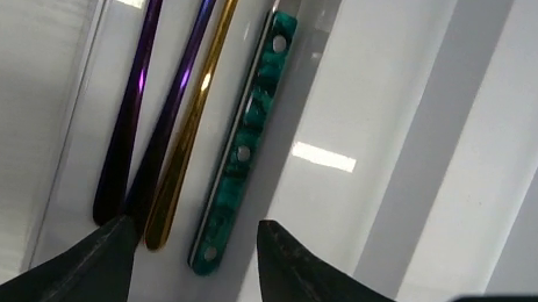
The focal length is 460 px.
Compared with the jaws, the purple handle located at 115,172 is further to the left in the image.
The displacement taking the gold handle located at 166,198 to the purple handle located at 115,172, expressed in the camera's left/right, up/down and forward/back, is 0.02 m left, 0.01 m up and 0.01 m back.
